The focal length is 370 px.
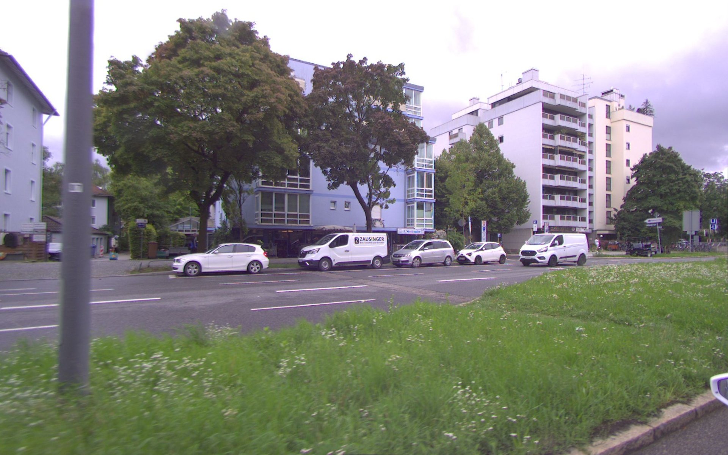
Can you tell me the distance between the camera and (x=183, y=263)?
15.9m

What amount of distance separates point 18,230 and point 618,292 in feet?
99.7

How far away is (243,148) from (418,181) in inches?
800

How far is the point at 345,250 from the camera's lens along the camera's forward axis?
19.7 m

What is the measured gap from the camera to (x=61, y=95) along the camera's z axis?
99.4 inches

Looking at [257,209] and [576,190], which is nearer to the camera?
[257,209]

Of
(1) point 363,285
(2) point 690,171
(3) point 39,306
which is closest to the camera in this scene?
(3) point 39,306

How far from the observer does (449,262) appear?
74.7 ft

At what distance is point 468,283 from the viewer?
39.1 feet

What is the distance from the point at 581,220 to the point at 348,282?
56098mm

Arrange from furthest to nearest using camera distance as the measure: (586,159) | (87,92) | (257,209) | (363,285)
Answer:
(586,159)
(257,209)
(363,285)
(87,92)

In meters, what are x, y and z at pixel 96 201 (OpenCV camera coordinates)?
(-45.36, -4.56, 62.60)

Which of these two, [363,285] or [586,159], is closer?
[363,285]

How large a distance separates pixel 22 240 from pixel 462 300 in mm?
27802

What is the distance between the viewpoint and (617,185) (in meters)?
63.8

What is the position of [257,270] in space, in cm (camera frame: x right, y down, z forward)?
(-515, 180, 1755)

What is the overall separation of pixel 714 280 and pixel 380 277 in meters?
9.69

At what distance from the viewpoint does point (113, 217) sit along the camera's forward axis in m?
69.4

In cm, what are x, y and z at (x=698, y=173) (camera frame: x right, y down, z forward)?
(5791, -958, 6504)

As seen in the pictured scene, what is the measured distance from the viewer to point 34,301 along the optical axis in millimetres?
8454

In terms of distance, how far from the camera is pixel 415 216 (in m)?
35.3

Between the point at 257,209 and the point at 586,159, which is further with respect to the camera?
the point at 586,159

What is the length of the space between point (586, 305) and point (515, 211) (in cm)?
4569
